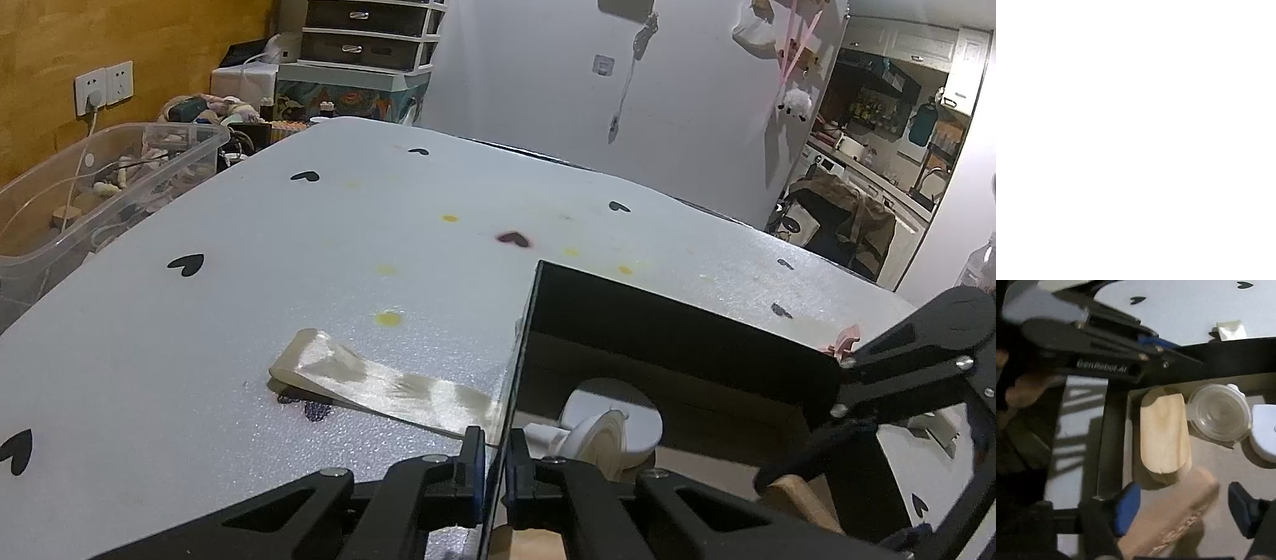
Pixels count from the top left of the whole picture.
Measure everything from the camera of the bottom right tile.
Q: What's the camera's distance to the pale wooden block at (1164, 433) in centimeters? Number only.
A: 21.4
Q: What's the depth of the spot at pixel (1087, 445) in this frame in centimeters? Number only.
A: 26.3
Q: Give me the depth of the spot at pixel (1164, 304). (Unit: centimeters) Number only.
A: 37.6
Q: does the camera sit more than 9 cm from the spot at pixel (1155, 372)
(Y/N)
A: Y
